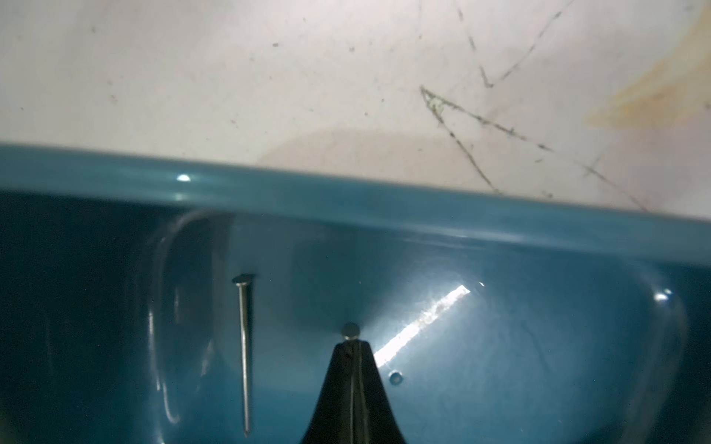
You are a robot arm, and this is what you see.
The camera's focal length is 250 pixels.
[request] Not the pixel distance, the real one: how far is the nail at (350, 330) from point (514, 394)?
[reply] 3.1 in
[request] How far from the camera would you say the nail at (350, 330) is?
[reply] 4.1 in
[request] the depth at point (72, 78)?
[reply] 3.6 in
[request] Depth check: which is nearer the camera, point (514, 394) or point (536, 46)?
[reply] point (536, 46)
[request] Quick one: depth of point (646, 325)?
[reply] 4.1 in
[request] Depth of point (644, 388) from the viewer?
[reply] 4.3 in
